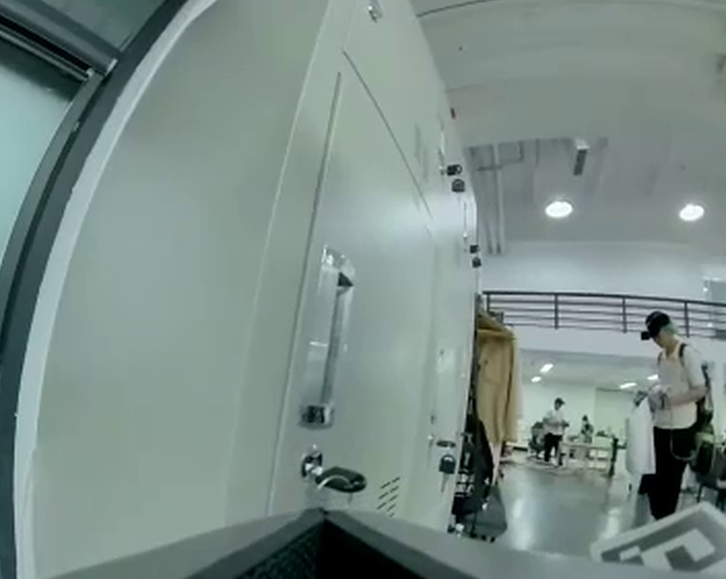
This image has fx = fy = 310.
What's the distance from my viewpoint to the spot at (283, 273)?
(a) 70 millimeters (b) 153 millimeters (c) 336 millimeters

b

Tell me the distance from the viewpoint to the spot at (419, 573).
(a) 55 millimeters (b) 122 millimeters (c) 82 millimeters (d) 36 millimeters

a

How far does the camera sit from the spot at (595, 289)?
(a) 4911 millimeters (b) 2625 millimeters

a

